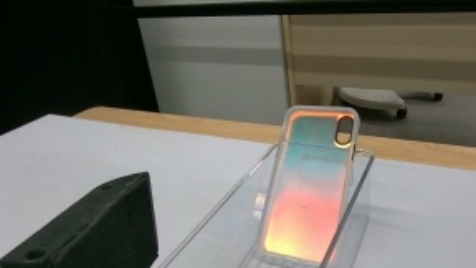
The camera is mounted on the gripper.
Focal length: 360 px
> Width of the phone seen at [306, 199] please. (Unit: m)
Around 0.072 meters across.
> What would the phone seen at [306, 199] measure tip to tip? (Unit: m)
Roughly 0.143 meters.
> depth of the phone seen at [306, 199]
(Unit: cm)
It's 32.1 centimeters away.
